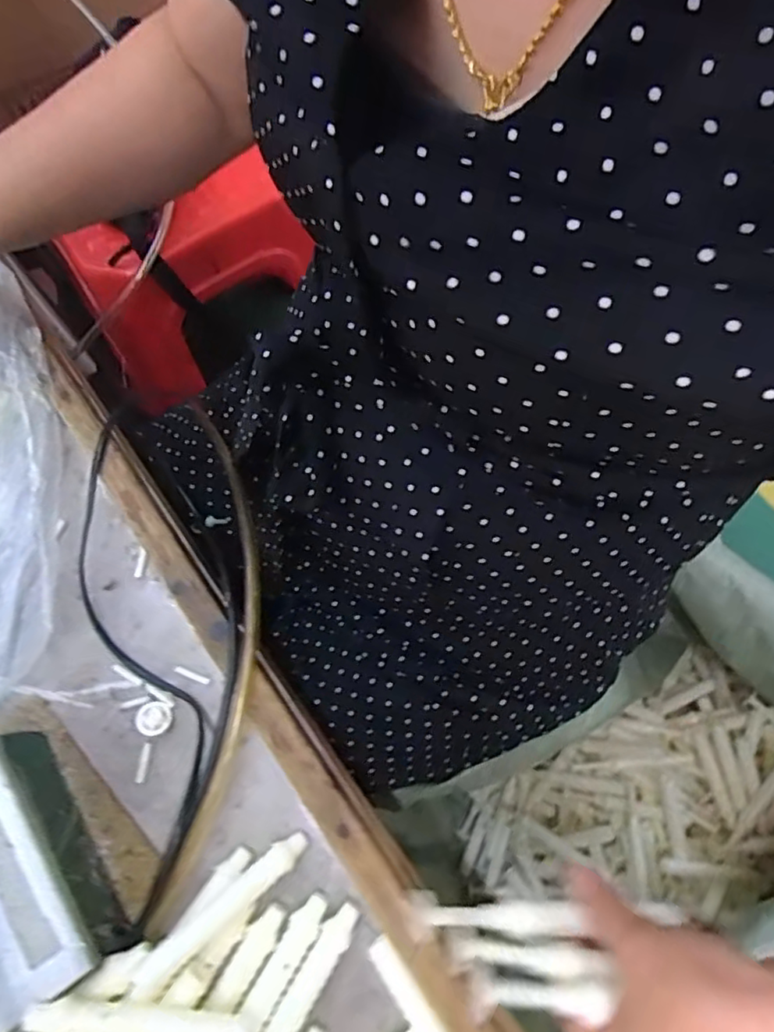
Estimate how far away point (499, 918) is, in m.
0.265
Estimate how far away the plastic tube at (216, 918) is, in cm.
29.8
